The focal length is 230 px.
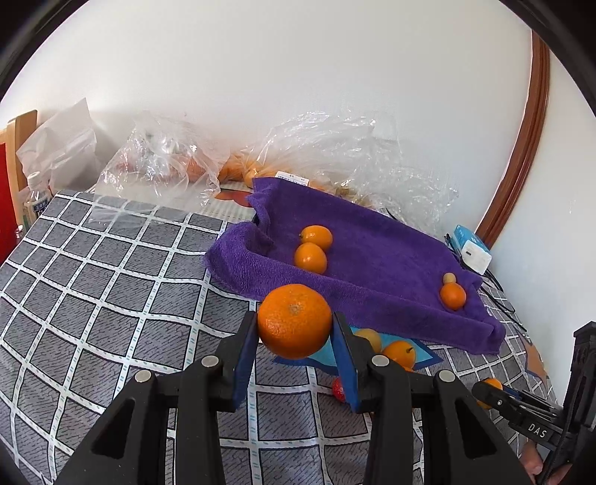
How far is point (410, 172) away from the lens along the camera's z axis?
397 mm

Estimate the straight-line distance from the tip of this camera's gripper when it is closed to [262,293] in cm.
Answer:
6.0

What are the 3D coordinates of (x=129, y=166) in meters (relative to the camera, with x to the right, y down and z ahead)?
(-0.216, -0.121, 0.225)

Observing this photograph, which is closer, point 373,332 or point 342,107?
point 373,332

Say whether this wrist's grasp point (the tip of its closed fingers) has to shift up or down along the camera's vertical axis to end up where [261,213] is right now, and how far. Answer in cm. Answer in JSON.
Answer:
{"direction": "up", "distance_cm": 8.0}

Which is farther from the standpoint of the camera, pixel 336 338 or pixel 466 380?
pixel 466 380

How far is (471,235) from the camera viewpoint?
45.5 centimetres

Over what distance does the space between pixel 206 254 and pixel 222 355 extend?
4.95 inches

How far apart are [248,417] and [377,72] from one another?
1.853ft

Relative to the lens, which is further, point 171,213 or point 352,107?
point 352,107

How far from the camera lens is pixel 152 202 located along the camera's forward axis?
0.752 feet

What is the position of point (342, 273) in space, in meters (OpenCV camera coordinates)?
(0.054, 0.015, 0.248)

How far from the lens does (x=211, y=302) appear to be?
16.9cm

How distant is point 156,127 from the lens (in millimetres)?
264

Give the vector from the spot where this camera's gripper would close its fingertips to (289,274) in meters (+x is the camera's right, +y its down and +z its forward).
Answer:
(-0.003, -0.023, 0.046)

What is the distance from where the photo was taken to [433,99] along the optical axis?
0.357 meters

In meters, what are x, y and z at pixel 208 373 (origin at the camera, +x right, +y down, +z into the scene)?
(-0.030, 0.040, 0.068)

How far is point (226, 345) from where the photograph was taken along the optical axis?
8.6 cm

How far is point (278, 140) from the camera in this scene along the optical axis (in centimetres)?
37.1

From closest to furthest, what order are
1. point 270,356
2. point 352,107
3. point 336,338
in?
1. point 336,338
2. point 270,356
3. point 352,107

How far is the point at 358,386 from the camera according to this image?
0.068 m

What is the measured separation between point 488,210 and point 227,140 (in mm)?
766

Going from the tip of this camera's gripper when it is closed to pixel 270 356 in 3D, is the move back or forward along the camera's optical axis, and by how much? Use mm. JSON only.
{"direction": "forward", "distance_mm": 22}

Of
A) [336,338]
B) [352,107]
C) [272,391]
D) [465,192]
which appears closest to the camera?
[336,338]

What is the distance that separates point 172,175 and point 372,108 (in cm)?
40.1

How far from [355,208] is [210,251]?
9.48 inches

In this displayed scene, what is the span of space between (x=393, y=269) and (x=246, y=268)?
206mm
